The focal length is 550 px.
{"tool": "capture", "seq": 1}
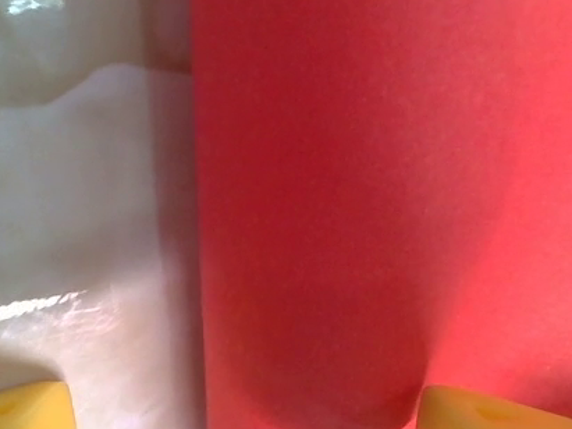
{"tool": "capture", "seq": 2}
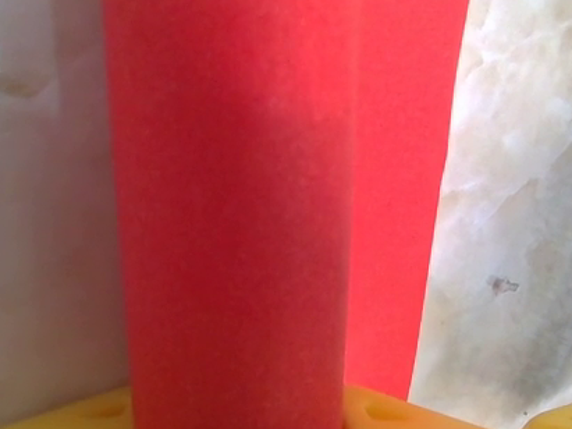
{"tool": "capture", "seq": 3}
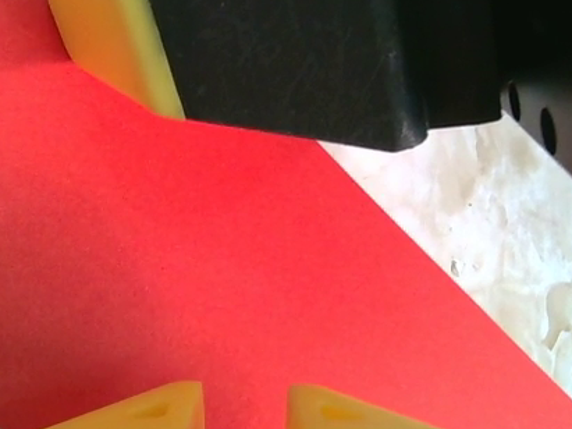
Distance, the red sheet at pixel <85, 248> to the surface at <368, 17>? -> About 0.069 m
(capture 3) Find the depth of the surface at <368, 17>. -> About 0.067 m
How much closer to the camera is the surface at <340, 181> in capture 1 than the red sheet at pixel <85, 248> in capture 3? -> 0.024 m
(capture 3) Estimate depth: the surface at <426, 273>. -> About 0.193 m
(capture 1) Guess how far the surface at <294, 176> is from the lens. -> About 0.080 m
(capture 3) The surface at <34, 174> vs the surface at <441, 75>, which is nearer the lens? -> The surface at <441, 75>
